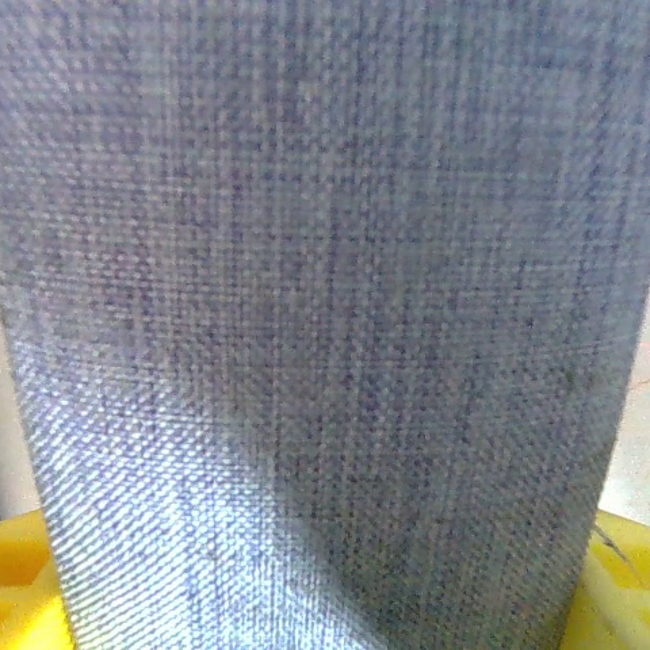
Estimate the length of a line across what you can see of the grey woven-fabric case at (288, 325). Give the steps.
Actual size: about 6.5 cm
Edges: (4, 325), (639, 325)
Size in the image = 639 - 4 = 635 px
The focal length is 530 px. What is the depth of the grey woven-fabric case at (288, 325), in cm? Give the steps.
Distance from the camera = focal length * actual size / size in the image = 530 * 6.5 / 635 = 5.4 cm
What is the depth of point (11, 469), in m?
0.202
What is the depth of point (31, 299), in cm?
5.1
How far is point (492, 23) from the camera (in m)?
0.045
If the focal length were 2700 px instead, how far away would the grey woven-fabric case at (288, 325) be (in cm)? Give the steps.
Distance from the camera = focal length * actual size / size in the image = 2700 * 6.5 / 635 = 27.6 cm
